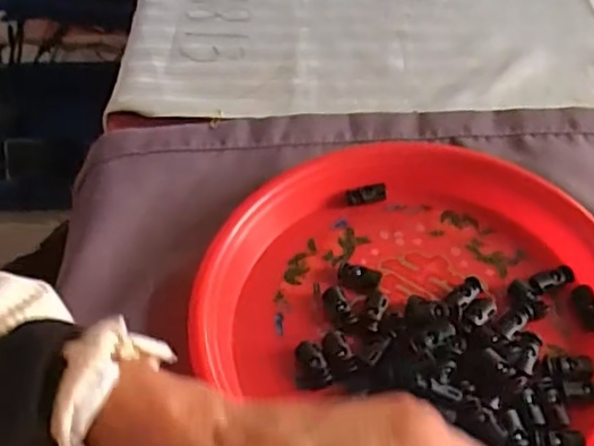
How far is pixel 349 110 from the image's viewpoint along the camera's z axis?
53.5 cm

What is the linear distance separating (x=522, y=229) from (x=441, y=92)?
15.8 centimetres

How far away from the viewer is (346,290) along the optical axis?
415mm

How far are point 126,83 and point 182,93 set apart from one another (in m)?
0.050

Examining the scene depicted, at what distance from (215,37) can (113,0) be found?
0.520 meters

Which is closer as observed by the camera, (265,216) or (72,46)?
(265,216)

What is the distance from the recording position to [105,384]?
24.6 centimetres

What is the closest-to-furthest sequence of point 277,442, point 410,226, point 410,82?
point 277,442
point 410,226
point 410,82

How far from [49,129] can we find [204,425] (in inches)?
29.42

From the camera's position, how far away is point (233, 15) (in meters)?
0.626

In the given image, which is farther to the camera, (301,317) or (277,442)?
(301,317)

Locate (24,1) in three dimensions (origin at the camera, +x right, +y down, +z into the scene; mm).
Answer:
(-410, -333, 1032)

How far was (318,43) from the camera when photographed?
592mm

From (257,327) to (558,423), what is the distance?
0.174m

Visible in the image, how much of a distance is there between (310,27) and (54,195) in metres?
0.428

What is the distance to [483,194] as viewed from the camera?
0.450m

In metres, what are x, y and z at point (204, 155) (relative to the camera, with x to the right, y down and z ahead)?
(-0.068, -0.049, 0.499)

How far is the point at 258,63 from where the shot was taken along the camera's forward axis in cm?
57.8

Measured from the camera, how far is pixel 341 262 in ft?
1.421

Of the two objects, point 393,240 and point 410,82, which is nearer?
point 393,240

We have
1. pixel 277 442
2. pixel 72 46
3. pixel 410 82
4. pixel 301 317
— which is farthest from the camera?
pixel 72 46

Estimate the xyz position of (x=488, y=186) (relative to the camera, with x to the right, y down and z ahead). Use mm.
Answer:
(127, -25, 447)

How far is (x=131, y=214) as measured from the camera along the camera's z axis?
47.0cm
